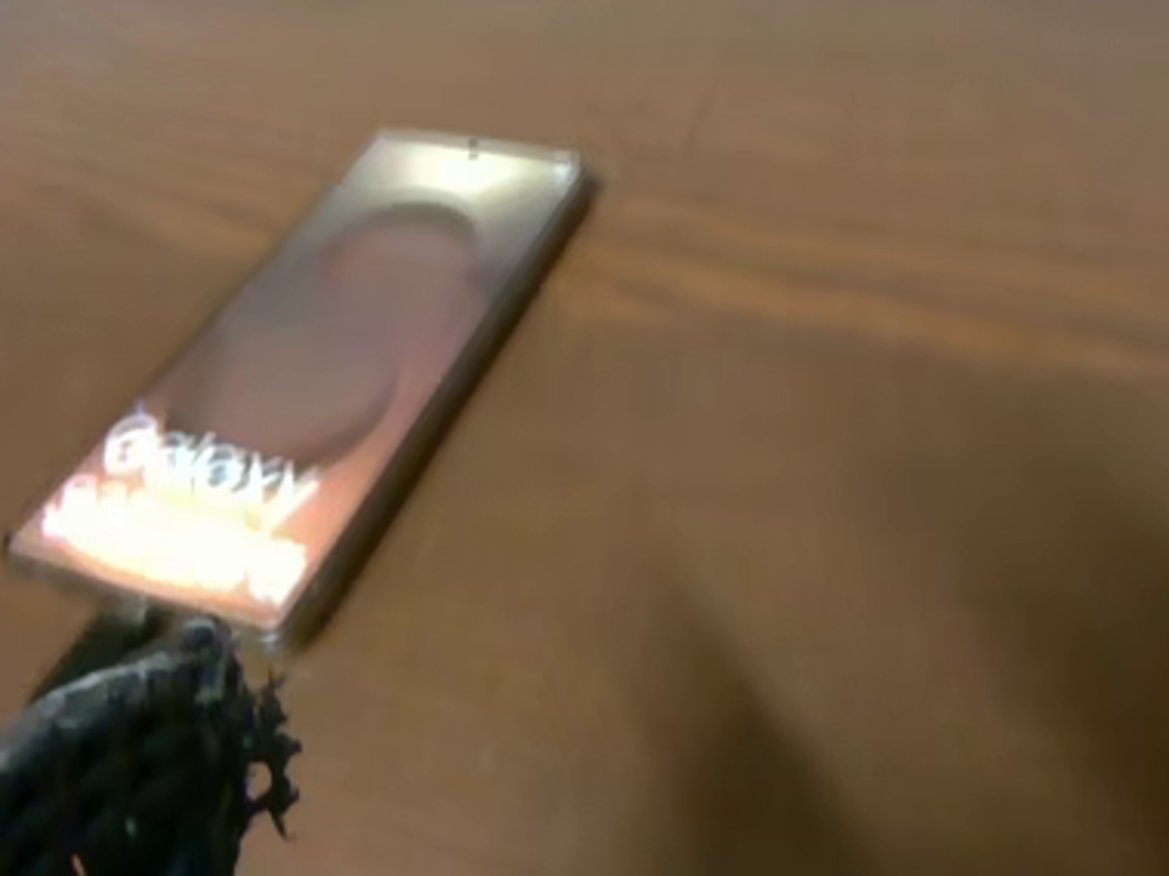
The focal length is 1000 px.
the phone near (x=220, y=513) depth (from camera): 0.221 m
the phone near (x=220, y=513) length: 0.160 m
